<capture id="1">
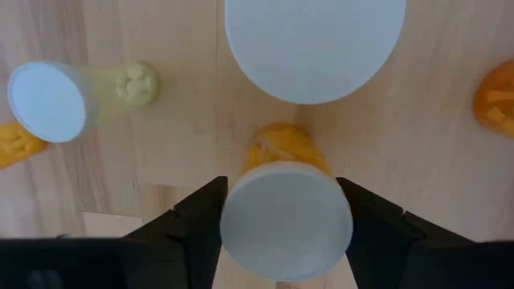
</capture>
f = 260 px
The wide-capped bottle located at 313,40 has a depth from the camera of 6.5 cm.
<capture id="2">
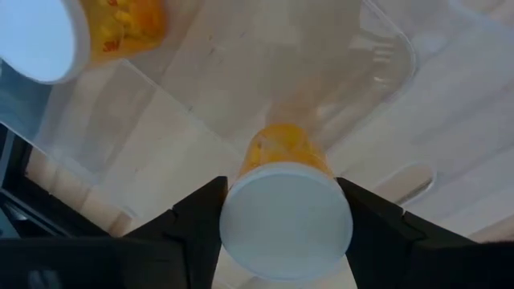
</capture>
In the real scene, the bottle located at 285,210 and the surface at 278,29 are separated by 10.2 cm, point to point.
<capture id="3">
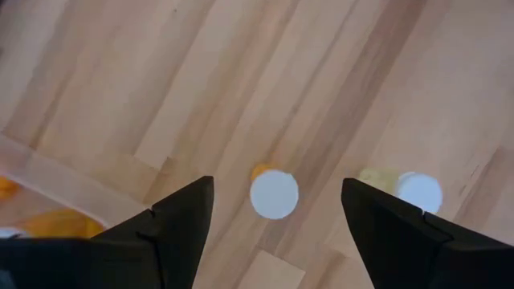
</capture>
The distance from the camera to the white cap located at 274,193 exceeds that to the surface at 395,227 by 6.5 cm.
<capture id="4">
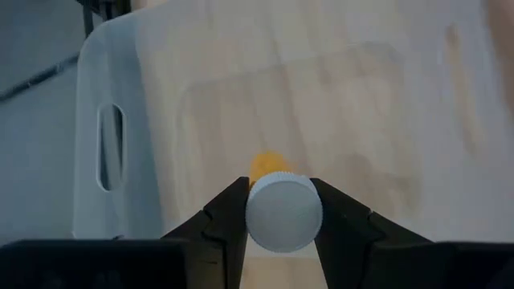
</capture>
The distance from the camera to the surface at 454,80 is 15.9 cm.
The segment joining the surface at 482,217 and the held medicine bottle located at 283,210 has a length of 13.5 cm.
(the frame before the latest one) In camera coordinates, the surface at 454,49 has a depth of 20.7 cm.
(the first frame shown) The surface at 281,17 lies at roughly 6.4 cm from the camera.
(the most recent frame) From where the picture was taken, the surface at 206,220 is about 6.9 cm away.
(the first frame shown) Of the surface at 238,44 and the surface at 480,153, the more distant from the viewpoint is the surface at 480,153.
